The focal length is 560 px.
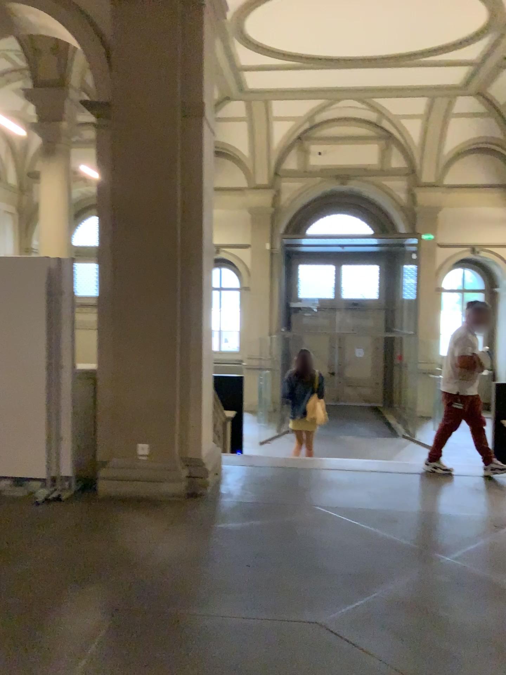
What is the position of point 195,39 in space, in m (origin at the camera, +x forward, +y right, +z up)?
(4.60, -0.48, 2.42)

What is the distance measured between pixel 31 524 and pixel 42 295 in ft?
5.77

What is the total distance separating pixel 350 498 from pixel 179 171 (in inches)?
117

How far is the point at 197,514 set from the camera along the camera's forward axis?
13.6 ft

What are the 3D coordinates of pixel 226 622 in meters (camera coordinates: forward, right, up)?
(2.76, -0.13, -1.41)

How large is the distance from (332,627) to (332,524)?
4.13 ft

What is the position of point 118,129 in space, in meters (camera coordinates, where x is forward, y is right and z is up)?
(4.52, -1.09, 1.66)

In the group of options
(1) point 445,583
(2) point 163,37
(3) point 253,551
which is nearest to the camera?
(1) point 445,583

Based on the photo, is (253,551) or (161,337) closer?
(253,551)

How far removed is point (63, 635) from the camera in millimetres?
2627

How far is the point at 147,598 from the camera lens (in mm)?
2963

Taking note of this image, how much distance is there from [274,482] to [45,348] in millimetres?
2230

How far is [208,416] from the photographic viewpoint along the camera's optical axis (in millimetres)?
4906

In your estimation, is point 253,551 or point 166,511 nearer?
point 253,551

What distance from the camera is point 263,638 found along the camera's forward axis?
264cm

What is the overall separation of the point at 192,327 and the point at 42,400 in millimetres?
1361

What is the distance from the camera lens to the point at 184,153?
4.57m

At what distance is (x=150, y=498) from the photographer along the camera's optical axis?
4.46 meters

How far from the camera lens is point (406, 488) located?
476 centimetres

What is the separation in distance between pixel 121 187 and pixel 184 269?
824mm

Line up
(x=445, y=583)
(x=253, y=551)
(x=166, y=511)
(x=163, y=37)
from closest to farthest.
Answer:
1. (x=445, y=583)
2. (x=253, y=551)
3. (x=166, y=511)
4. (x=163, y=37)

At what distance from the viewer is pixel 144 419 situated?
4.61 meters

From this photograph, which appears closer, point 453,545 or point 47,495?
point 453,545
